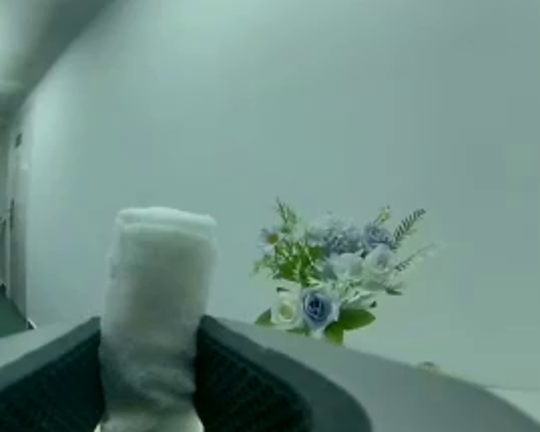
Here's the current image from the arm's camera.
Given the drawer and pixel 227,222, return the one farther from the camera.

Can't see any drawer.

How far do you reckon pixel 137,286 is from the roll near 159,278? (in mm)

8

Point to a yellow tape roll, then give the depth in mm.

No yellow tape roll in this image.

